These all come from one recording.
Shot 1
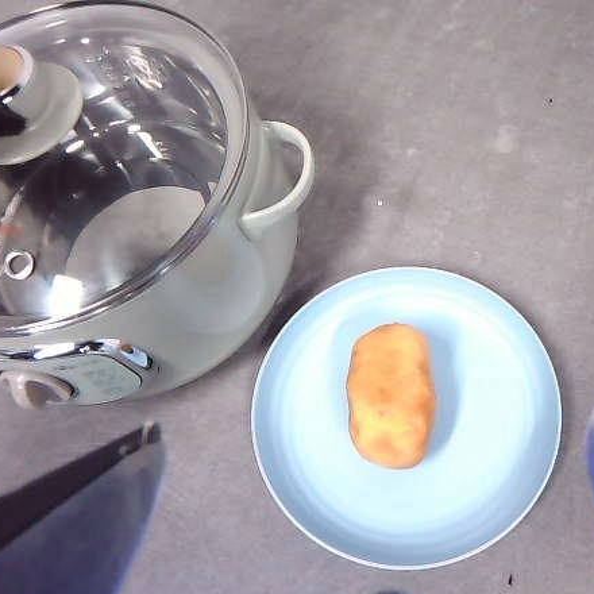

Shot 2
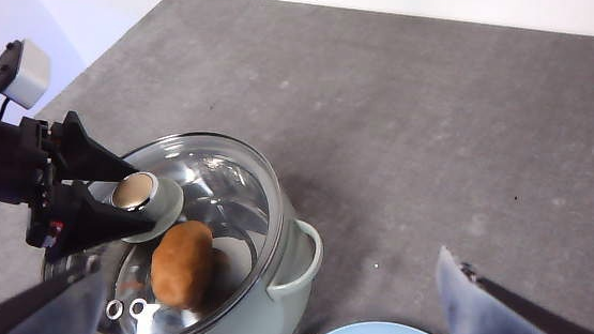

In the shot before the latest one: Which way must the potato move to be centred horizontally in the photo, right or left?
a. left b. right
a
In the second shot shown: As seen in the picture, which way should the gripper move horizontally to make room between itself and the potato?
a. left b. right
b
